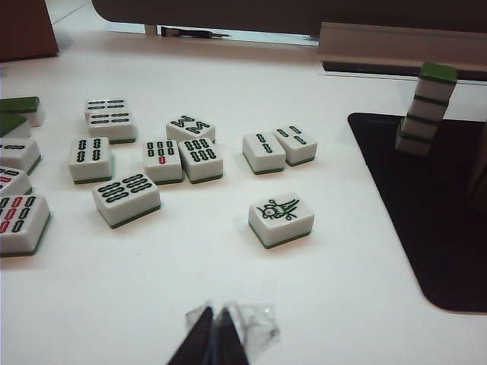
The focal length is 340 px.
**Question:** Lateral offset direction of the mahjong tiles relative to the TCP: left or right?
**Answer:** right

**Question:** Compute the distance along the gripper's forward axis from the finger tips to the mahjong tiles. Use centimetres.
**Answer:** 15.3

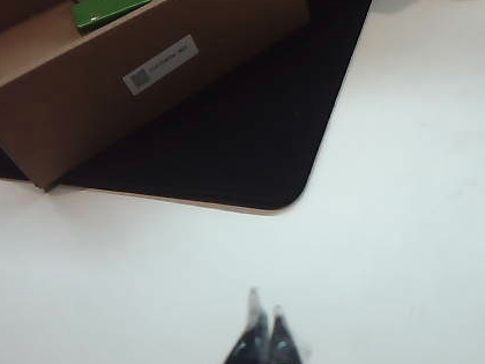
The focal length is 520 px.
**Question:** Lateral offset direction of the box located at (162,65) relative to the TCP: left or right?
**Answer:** left

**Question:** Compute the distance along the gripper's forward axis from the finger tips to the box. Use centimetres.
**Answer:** 18.7

